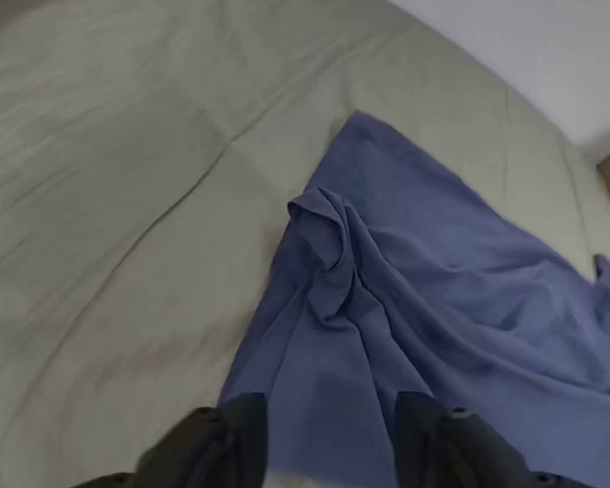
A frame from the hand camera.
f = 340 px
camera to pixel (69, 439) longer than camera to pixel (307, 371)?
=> No.
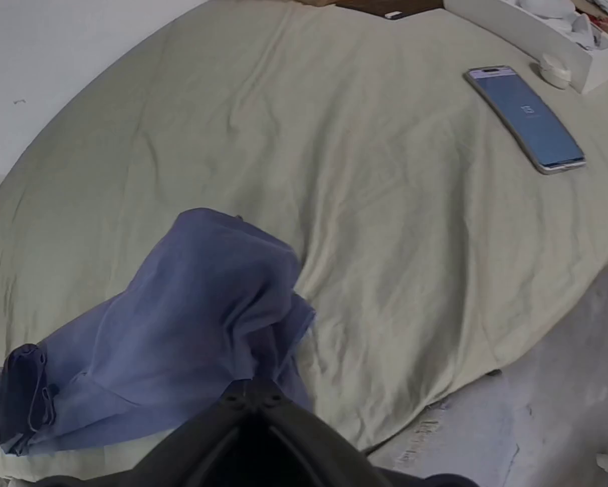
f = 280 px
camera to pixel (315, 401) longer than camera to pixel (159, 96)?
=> No.
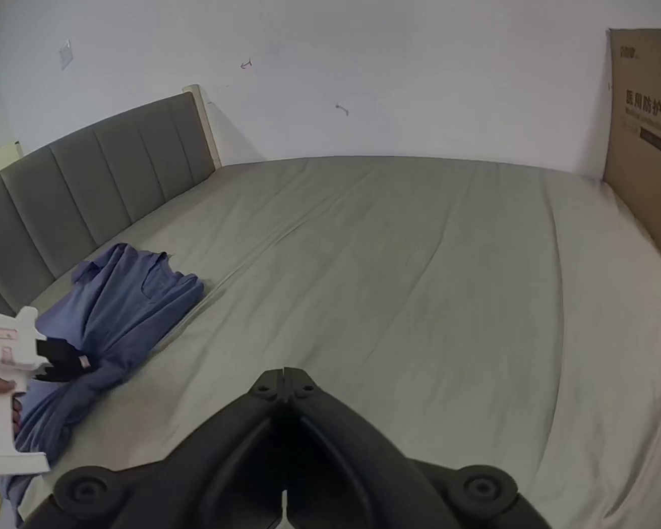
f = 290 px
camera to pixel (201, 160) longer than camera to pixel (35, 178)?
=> Yes.
